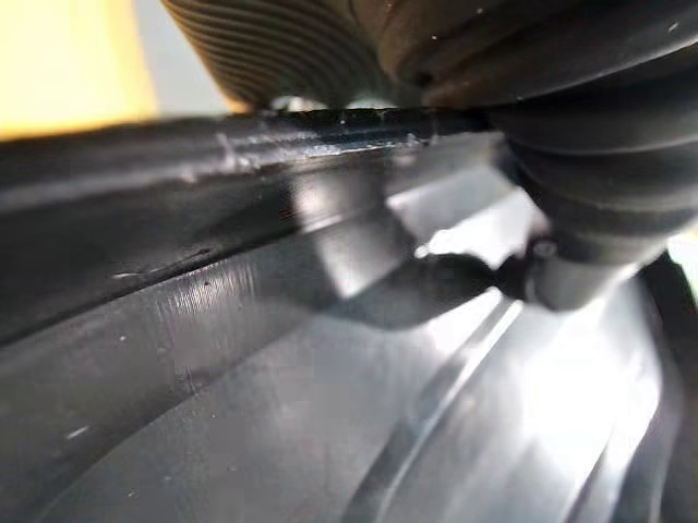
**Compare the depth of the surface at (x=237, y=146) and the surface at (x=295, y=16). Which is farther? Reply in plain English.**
The farther one is the surface at (x=295, y=16).

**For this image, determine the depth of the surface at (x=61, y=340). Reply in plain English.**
Depth: 0.075 m.

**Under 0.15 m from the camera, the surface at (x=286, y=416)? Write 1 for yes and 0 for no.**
1

